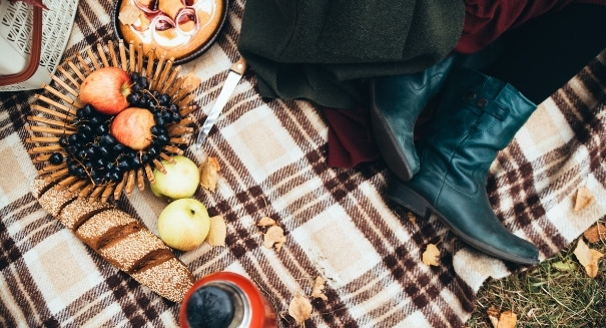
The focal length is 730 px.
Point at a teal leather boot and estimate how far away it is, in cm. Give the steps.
Position in the image: (469, 161)
Edges: (465, 242), (471, 71)
Size in pixels = sqrt((471 - 465)**2 + (242 - 71)**2) = 171 px
Actual size ~ 25.2 cm
Distance from the camera = focal length * actual size / size in pixels = 730 * 25.2 / 171 = 107.6 cm
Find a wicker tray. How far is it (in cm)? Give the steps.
Position in the image: (68, 104)
Edges: (32, 156), (186, 76)
Size in pixels = sqrt((186 - 32)**2 + (156 - 76)**2) = 174 px
Actual size ~ 26.1 cm
Distance from the camera = focal length * actual size / size in pixels = 730 * 26.1 / 174 = 109.5 cm
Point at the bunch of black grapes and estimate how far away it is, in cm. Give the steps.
Position in the image: (105, 146)
Edges: (67, 168), (173, 103)
Size in pixels = sqrt((173 - 67)**2 + (168 - 103)**2) = 124 px
Actual size ~ 17.9 cm
Distance from the camera = focal length * actual size / size in pixels = 730 * 17.9 / 124 = 105.4 cm
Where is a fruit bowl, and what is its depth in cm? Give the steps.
Position in the image: (104, 134)
Edges: (36, 165), (196, 78)
Size in pixels = sqrt((196 - 36)**2 + (165 - 78)**2) = 182 px
Actual size ~ 26.7 cm
Distance from the camera = focal length * actual size / size in pixels = 730 * 26.7 / 182 = 107.1 cm
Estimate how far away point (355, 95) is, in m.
1.130
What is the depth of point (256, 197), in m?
1.139
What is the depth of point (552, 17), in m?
1.052
